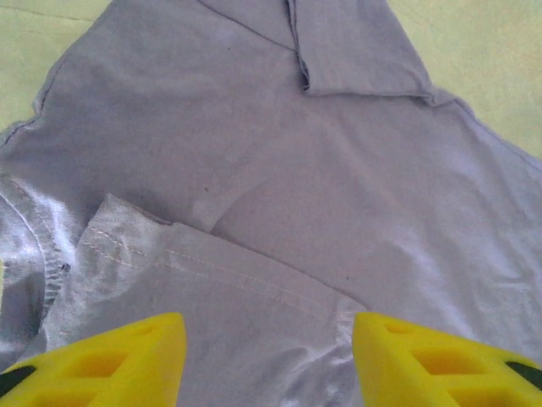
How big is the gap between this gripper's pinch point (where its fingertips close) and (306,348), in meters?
0.134

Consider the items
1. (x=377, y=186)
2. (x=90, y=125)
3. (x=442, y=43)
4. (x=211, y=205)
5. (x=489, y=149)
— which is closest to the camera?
(x=90, y=125)

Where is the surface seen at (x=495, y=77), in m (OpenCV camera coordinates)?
(0.214, -0.118, 0.306)

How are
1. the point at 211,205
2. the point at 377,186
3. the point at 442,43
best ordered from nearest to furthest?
the point at 211,205, the point at 377,186, the point at 442,43

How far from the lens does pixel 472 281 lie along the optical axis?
11.53 inches

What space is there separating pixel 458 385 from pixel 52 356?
0.079 metres

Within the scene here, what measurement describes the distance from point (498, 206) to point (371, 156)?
0.548ft

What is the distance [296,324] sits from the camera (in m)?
0.207

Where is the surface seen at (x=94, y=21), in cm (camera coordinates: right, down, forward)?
(-8.0, -8.5, 15.3)

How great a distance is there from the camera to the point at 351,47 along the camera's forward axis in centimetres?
22.5

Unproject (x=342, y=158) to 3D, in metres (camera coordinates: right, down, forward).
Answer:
(0.051, -0.031, 0.223)

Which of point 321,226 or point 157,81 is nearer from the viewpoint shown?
point 157,81

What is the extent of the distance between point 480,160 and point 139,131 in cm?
28.8

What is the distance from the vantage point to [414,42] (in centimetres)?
25.5

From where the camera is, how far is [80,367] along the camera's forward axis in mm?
68

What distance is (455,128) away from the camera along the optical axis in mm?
279

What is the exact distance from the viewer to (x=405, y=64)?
0.819ft

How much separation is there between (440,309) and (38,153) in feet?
0.973

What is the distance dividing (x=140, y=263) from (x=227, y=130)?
84mm

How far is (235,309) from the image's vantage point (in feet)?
0.618

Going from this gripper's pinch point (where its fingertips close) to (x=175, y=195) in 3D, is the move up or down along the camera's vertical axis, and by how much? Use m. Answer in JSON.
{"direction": "up", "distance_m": 0.040}

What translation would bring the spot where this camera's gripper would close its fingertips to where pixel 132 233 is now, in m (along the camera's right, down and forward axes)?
(-0.066, -0.021, 0.069)

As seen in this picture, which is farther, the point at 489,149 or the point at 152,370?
the point at 489,149

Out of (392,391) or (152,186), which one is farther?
(152,186)

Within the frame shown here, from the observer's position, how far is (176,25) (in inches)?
6.73

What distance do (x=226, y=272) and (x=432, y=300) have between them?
7.14 inches

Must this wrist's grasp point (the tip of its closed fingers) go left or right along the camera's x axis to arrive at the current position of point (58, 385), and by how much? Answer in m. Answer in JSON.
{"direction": "left", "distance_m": 0.038}
